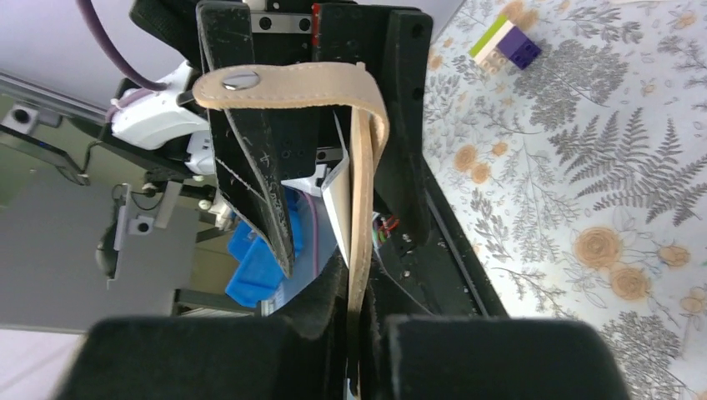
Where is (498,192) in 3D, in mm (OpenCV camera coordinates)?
(177, -15, 448)

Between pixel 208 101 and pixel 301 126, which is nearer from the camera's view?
pixel 208 101

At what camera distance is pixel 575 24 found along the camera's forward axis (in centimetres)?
42.6

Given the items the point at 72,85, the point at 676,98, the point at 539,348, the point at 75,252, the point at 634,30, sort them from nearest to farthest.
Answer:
the point at 539,348 → the point at 676,98 → the point at 634,30 → the point at 72,85 → the point at 75,252

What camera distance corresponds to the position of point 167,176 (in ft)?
1.784

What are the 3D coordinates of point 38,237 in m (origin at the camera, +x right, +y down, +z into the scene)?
(-1.825, 0.194, 2.045)

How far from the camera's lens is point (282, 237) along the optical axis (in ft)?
0.526

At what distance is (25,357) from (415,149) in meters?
2.778

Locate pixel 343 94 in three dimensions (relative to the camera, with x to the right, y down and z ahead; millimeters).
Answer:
(-4, -29, 97)

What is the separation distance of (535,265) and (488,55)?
289mm

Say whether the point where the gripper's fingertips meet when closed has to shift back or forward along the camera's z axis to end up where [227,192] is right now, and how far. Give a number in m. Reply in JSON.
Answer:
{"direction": "forward", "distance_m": 0.049}

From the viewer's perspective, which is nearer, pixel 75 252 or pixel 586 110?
pixel 586 110

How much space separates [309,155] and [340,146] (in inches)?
0.92

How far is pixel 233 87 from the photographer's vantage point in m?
0.097

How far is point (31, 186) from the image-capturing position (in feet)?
7.301

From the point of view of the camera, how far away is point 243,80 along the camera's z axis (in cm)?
9.9

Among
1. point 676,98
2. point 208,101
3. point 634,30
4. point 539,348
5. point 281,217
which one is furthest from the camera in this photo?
point 634,30

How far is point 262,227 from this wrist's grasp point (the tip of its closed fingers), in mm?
60

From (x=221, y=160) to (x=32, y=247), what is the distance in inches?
99.23

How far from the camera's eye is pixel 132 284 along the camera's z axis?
2154mm

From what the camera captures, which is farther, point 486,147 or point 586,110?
point 486,147

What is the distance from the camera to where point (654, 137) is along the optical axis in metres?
0.325

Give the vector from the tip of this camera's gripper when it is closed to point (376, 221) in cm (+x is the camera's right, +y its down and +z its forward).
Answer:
(3.5, 1.2, 48.4)

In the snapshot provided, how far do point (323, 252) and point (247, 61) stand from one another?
2.084 feet

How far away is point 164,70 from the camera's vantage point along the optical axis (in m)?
0.658

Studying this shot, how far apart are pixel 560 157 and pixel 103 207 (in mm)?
2761

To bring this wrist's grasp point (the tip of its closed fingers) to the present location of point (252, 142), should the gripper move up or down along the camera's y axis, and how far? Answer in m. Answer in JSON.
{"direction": "up", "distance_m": 0.046}
